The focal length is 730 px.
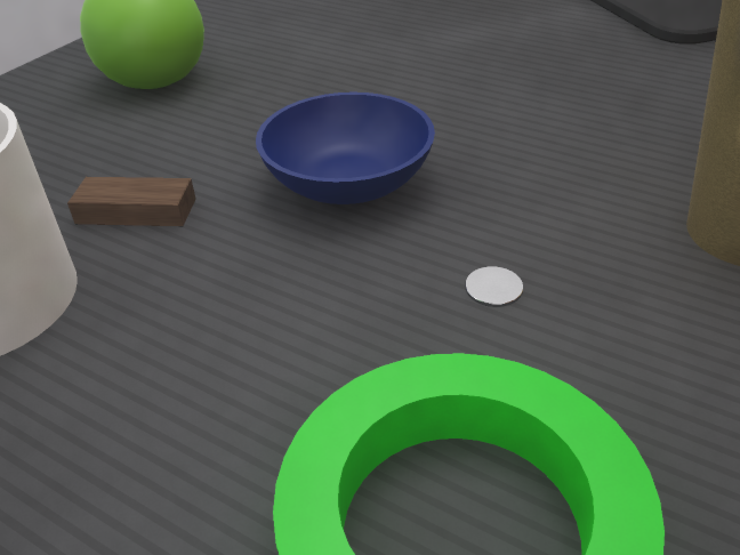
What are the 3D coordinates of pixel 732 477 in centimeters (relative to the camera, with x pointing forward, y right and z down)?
(24.7, 12.3, 6.8)

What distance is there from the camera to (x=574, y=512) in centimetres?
23.7

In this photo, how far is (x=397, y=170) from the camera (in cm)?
34.9

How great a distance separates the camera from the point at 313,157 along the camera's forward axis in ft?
1.34

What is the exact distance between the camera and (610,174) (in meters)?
0.39

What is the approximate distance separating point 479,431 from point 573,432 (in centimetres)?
3.7

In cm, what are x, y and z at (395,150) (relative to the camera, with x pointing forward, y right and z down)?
(40.3, 1.4, -7.0)

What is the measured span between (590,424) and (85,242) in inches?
10.08

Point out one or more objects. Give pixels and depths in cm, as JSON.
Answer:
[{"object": "coin", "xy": [493, 287], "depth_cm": 32.3}, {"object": "block", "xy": [133, 201], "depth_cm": 36.5}, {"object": "bowl", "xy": [345, 145], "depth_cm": 41.4}]

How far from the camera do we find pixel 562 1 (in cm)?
58.4

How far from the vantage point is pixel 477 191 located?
38.5cm

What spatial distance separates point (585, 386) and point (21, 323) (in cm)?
23.0

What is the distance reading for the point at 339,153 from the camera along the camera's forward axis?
0.41m

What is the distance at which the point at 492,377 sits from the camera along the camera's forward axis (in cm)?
25.4

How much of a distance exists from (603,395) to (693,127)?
223 millimetres
